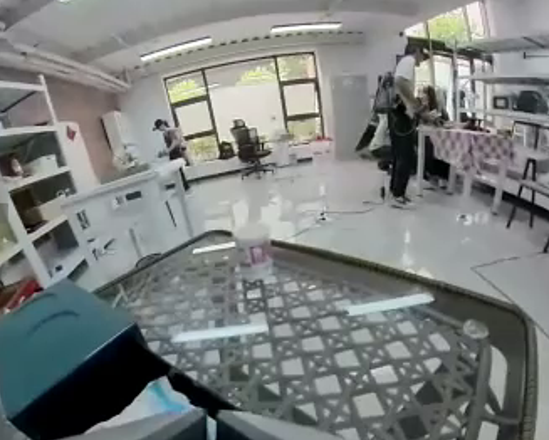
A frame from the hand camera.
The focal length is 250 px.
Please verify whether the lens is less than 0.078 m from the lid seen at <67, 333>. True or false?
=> False.
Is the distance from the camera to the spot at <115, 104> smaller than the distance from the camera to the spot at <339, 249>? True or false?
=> False.
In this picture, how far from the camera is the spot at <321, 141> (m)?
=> 5.73
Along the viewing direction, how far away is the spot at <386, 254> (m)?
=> 1.75
